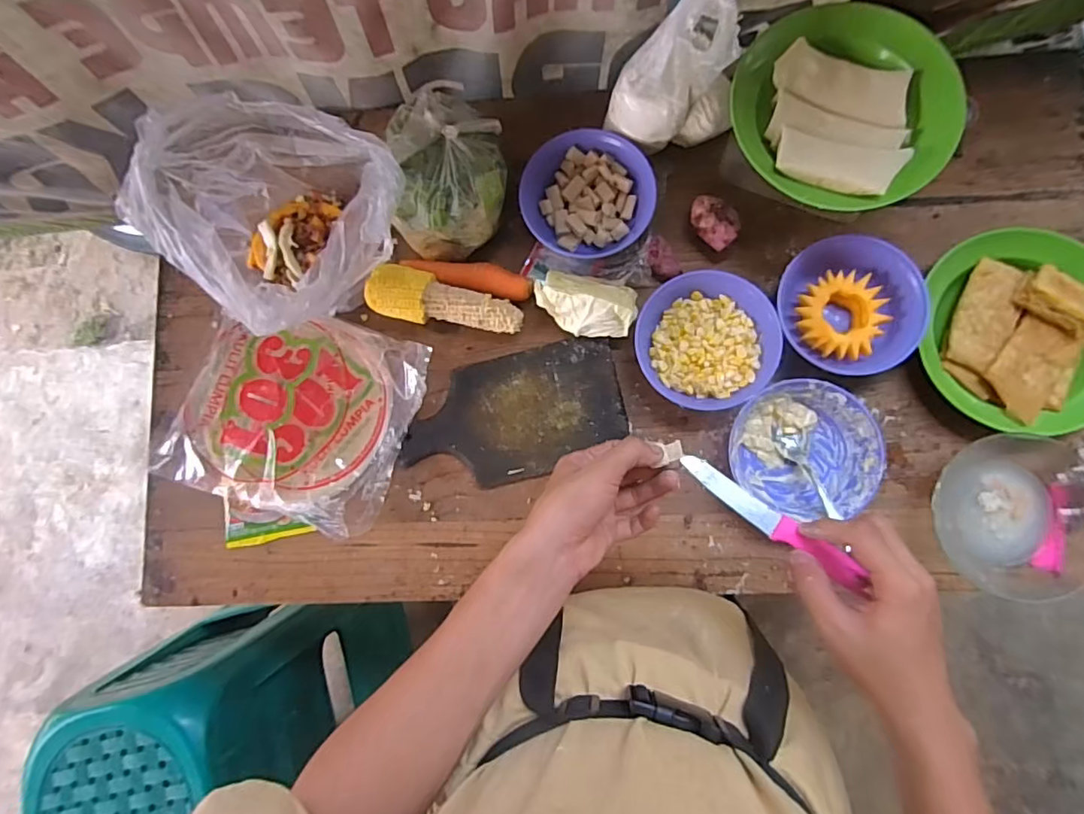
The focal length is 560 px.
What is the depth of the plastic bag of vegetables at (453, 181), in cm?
61.0
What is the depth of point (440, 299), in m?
0.608
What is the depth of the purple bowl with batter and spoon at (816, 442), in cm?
59.8
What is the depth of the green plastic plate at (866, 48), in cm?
55.1
